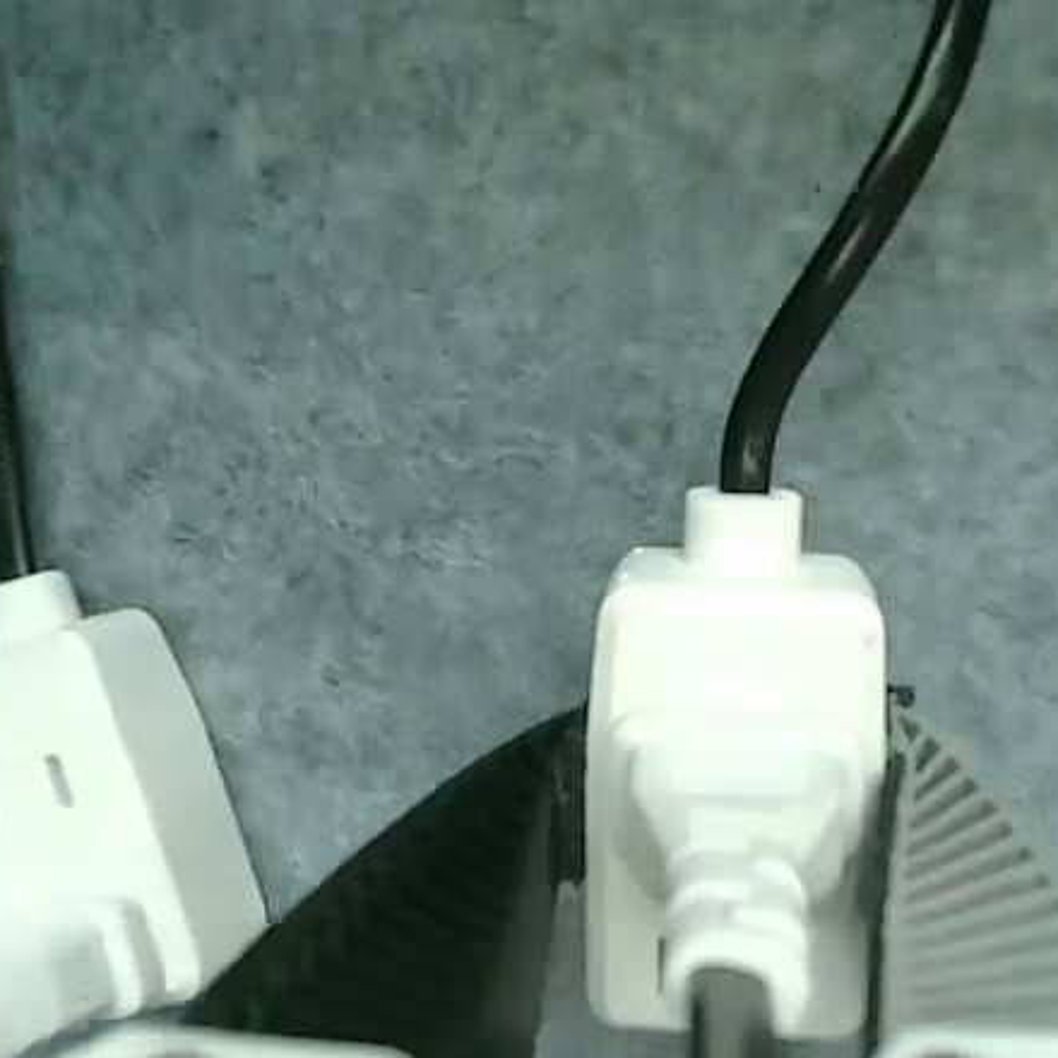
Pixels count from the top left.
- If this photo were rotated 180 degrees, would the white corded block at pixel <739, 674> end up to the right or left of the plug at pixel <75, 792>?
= left
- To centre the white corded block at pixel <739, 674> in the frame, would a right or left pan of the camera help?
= right
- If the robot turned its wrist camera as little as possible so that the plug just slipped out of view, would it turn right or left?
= right
